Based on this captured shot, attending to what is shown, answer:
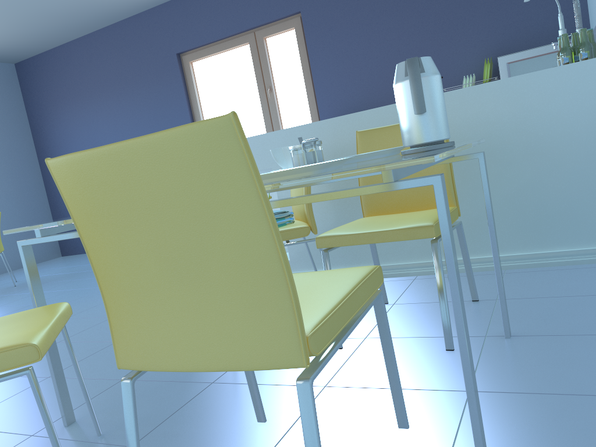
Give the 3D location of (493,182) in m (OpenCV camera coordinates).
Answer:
(0.84, -0.18, 2.21)

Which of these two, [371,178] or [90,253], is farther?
[371,178]

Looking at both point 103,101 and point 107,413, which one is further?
point 103,101

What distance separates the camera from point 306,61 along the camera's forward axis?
484 centimetres

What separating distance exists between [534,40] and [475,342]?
3.26m

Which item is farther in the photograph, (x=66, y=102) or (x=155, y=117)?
(x=66, y=102)

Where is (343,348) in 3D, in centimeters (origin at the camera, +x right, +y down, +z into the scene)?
(15, 41, 169)

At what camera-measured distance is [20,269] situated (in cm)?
613

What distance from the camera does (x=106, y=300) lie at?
867mm

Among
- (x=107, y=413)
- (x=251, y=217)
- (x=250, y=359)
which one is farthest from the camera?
(x=107, y=413)

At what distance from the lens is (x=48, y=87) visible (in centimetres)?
630

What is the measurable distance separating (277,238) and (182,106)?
508cm

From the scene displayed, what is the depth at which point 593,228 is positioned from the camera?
6.81ft

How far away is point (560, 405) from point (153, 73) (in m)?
5.34

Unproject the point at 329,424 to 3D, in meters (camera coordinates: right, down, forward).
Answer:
(0.07, 0.48, 1.23)

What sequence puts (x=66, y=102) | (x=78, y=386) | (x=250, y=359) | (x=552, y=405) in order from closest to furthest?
1. (x=250, y=359)
2. (x=552, y=405)
3. (x=78, y=386)
4. (x=66, y=102)

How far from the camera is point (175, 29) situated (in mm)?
5350

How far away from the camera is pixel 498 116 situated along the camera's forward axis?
2150 mm

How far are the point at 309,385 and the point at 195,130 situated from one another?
390 mm

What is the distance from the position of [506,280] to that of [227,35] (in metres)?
3.98

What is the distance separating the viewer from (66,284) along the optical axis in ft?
13.9

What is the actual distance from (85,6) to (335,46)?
250cm

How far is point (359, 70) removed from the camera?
4.59 meters
